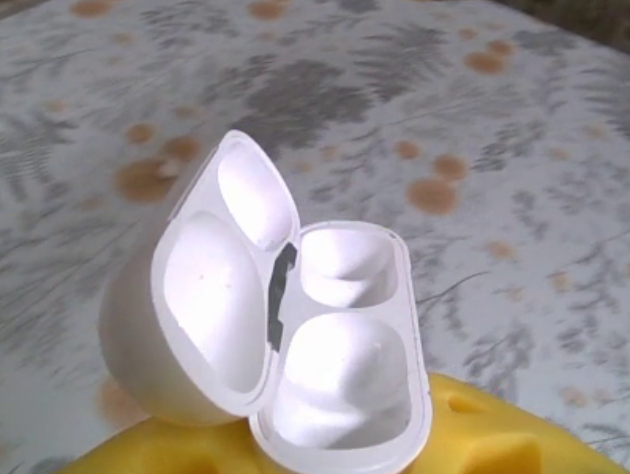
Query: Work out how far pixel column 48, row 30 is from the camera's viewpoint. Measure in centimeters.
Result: roughly 59 cm
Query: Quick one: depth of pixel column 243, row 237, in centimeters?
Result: roughly 9 cm
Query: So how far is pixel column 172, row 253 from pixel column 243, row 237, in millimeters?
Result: roughly 19 mm
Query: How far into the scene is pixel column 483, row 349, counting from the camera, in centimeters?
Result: roughly 39 cm
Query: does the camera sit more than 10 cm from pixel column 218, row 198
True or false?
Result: false
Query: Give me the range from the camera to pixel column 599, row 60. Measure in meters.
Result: roughly 0.64 m
